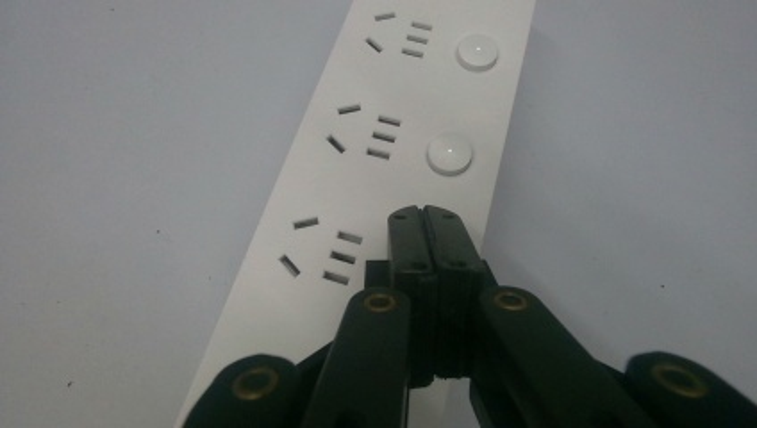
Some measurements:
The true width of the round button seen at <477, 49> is 0.5 inches.
